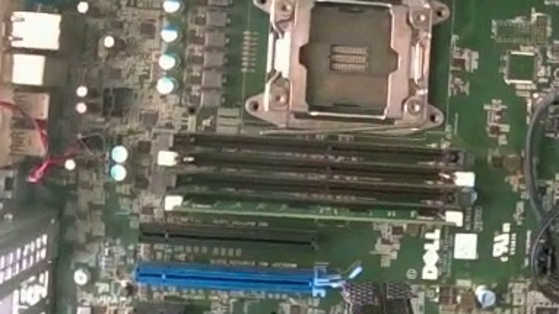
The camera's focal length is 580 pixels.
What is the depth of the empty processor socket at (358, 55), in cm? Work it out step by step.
Actual size ≈ 8.4 cm
Endpoints: (269, 52), (430, 59)
Apparent size = √((430 - 269)² + (59 - 52)²) = 161 px
Depth = focal length · actual size / apparent size = 580 · 8.4 / 161 = 30.3 cm
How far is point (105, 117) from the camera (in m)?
0.298
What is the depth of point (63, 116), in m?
0.296
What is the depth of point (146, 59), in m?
0.300
